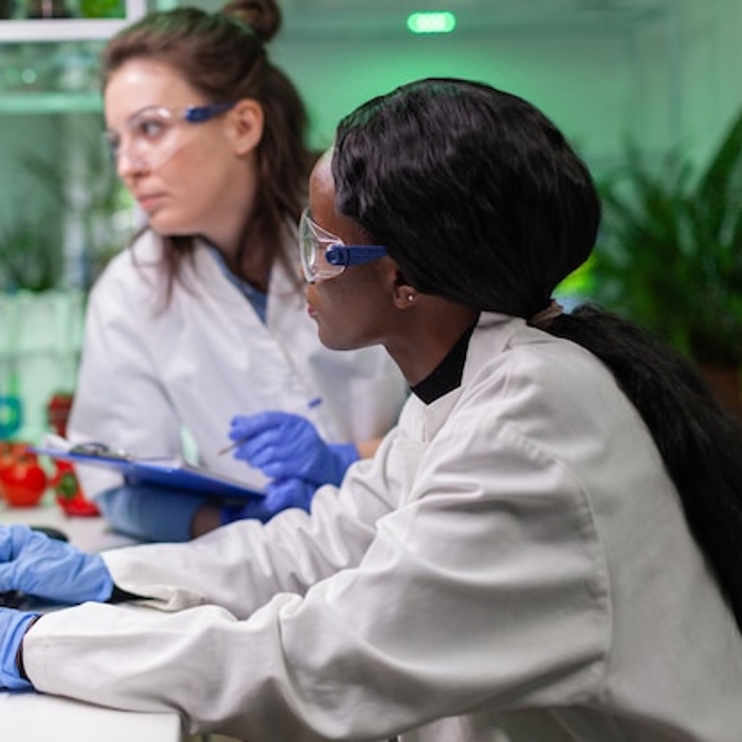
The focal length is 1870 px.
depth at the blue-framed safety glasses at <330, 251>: 165 centimeters
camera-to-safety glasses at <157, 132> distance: 228 centimeters
